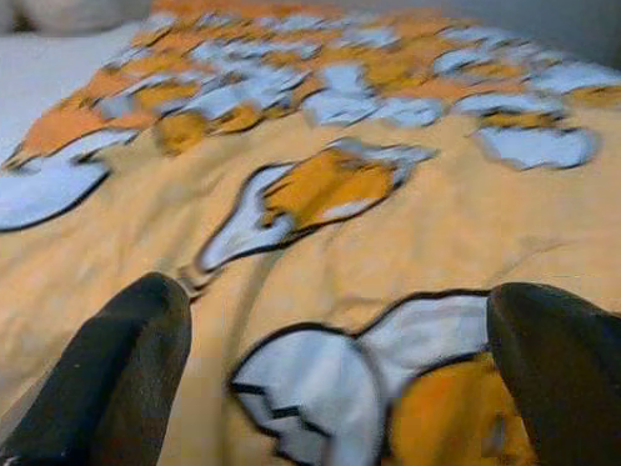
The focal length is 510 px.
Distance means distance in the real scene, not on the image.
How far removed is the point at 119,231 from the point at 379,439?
240 millimetres

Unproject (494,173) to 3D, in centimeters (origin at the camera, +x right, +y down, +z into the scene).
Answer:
(16.9, -5.5, 47.1)

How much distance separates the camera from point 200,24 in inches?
45.61

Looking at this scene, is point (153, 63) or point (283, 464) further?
point (153, 63)

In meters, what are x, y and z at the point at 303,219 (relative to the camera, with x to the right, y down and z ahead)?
(-0.006, -0.010, 0.392)

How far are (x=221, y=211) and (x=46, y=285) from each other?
139 mm

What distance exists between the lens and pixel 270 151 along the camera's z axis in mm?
511

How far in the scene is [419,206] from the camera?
0.417 m

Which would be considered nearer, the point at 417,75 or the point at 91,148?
the point at 91,148

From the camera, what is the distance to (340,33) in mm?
1074

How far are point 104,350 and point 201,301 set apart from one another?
0.853 feet

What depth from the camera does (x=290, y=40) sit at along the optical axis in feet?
3.307

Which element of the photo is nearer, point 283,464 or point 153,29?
point 283,464

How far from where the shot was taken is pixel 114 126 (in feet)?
1.934

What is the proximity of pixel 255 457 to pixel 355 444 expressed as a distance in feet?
0.194

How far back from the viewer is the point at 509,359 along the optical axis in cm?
9.8

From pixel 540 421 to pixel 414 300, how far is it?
9.83 inches

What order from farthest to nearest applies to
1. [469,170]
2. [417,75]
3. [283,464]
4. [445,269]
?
1. [417,75]
2. [469,170]
3. [445,269]
4. [283,464]

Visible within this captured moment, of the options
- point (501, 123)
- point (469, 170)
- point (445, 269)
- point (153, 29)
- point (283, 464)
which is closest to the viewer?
point (283, 464)

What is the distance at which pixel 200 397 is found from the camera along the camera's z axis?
0.288 m

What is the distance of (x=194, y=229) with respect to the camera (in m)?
0.386

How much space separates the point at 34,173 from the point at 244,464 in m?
0.327

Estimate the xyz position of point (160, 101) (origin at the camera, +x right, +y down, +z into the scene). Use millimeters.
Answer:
(-199, -173, 669)
